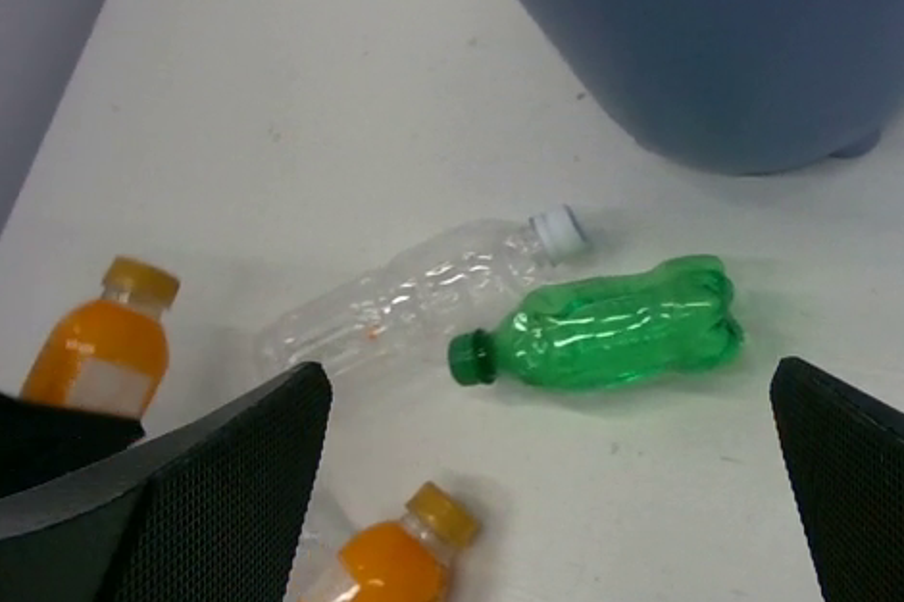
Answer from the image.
If the green bottle at x=604, y=331 and the yellow cap at x=451, y=522 were packed in a box in reverse order from how the photo shows them, which side would the green bottle at x=604, y=331 be on, left or right?
Left.
Rejecting the object shown higher in the frame, which of the yellow cap at x=451, y=522 or the green bottle at x=604, y=331 would be chosen?
The yellow cap.
Approaching the green bottle at x=604, y=331 to sweep it apart from the yellow cap at x=451, y=522: come at it from the right or left, in camera terms?
Left.
